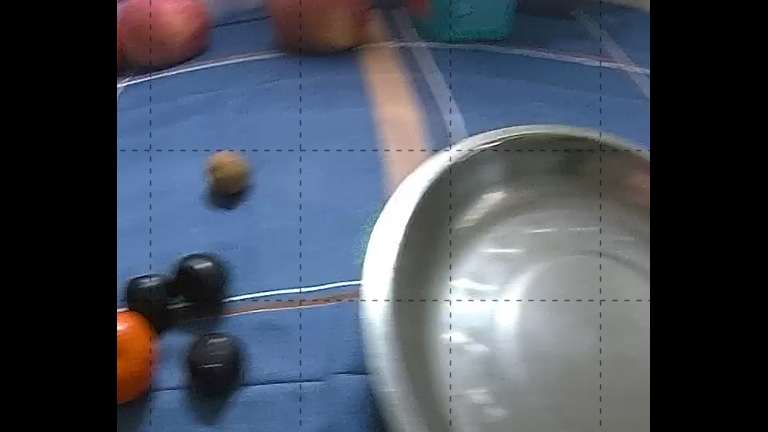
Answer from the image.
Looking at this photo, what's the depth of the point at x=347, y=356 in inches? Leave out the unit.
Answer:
7.5
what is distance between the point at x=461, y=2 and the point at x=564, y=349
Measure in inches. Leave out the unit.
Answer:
10.9
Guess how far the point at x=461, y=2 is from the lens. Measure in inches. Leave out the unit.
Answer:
13.8
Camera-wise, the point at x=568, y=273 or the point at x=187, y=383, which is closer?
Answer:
point at x=187, y=383
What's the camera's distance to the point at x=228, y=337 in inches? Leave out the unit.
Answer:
7.1
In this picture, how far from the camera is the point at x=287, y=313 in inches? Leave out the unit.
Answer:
8.0
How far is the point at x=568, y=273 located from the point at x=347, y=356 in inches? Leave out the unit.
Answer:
4.7
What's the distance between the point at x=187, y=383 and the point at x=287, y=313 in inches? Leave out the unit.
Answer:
2.1
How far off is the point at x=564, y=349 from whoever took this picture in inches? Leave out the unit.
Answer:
7.8
